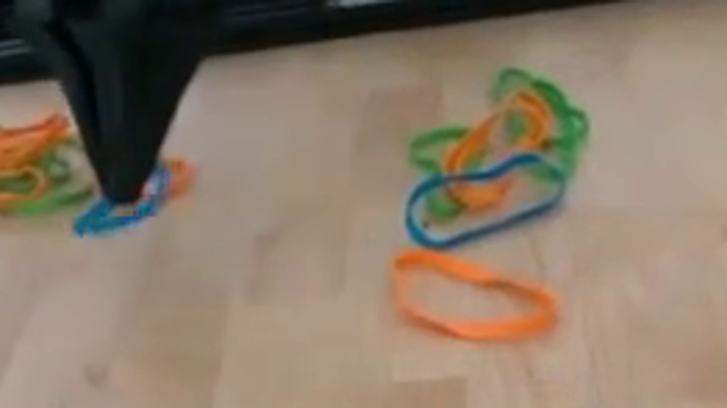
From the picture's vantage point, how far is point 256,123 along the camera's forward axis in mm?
494

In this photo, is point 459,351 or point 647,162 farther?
point 647,162

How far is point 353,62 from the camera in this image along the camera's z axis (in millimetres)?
531

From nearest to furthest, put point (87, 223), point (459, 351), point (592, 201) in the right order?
point (459, 351) → point (592, 201) → point (87, 223)

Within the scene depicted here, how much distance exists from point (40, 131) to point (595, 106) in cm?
28.6

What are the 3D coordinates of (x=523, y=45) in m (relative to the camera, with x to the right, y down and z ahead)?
(0.088, -0.086, 0.513)

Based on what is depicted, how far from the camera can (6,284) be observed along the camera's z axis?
414 mm

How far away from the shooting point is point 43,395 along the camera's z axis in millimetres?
351

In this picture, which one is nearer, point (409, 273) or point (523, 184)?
point (409, 273)

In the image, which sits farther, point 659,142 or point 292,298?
point 659,142

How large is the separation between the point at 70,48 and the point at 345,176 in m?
0.145

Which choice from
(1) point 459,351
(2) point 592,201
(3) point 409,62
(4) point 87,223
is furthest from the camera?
(3) point 409,62

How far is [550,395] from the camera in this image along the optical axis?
310 millimetres

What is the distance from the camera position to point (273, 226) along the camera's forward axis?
417 mm

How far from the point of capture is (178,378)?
1.136 feet

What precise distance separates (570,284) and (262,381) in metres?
0.126

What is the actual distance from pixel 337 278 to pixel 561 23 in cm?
23.3

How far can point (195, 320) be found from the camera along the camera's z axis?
1.222 ft

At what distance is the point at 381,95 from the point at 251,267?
14.4cm

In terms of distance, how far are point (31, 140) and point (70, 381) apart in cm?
17.1

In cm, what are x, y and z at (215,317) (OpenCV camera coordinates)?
(-6.2, 4.8, 37.2)

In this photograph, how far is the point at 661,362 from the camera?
314 millimetres

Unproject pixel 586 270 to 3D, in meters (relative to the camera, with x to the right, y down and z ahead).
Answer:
(0.089, 0.027, 0.358)
